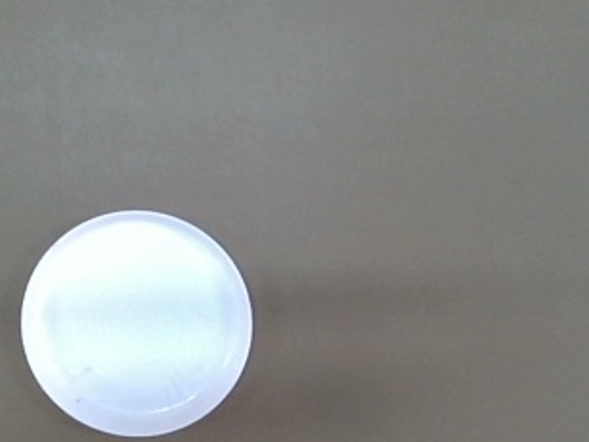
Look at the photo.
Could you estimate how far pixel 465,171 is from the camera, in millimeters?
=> 626 mm
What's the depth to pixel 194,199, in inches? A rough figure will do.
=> 23 in
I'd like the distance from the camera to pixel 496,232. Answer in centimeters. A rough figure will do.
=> 63 cm
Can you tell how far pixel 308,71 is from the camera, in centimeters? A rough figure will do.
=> 60 cm
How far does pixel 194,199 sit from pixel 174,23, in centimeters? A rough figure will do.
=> 14 cm
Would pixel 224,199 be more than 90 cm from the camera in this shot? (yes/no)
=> no
